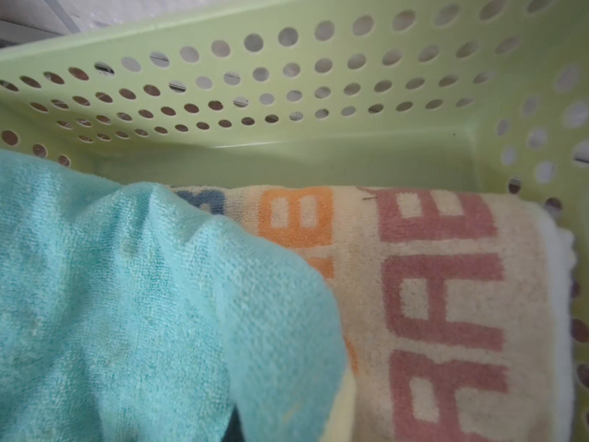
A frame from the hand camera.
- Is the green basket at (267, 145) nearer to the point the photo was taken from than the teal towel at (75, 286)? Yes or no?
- No.
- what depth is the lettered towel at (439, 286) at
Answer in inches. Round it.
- About 4 inches.
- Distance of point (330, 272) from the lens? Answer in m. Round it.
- About 0.12 metres.
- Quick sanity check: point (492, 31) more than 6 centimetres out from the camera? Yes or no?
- Yes.
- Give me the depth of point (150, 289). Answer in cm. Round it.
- About 9 centimetres.
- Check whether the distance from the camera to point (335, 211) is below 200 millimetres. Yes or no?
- Yes.
